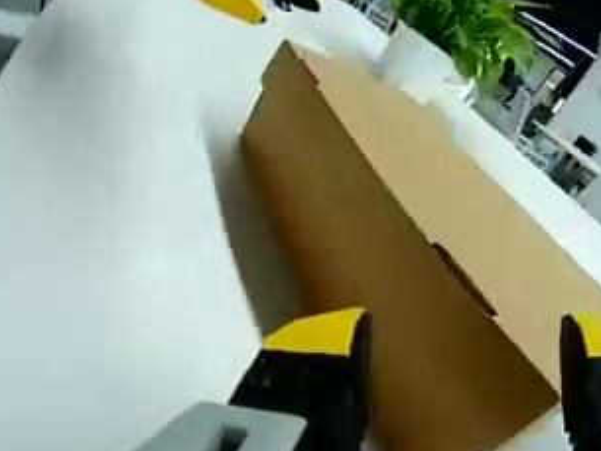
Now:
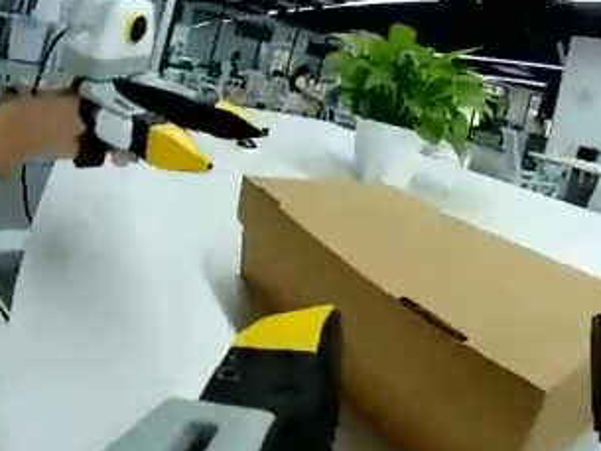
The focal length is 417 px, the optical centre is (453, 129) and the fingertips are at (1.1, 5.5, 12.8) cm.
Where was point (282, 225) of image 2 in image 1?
[312, 105]
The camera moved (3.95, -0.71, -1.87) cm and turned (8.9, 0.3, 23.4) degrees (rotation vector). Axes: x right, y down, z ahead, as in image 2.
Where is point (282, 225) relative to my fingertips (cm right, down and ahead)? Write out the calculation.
Same point in image 1: (312, 105)
Lens distortion: too large to triangulate
Depth by eye ≈ 26.2 cm
Right of the camera ≈ -11.7 cm
Down from the camera ≈ 6.5 cm
Offset = (right, down, depth) - fingertips = (-11.7, 6.5, 26.2) - (1.1, 5.5, 12.8) = (-12.8, 1.0, 13.4) cm
Between the fingers? no
